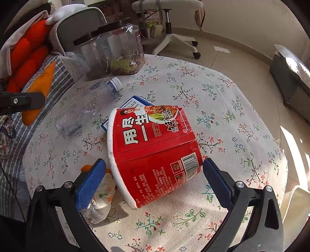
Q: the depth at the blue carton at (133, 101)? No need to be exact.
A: 22 centimeters
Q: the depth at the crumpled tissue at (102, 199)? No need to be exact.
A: 12 centimeters
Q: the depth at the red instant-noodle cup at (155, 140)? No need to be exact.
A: 11 centimeters
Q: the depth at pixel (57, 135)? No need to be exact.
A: 23 centimeters
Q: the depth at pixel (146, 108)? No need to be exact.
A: 14 centimeters
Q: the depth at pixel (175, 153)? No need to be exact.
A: 11 centimeters
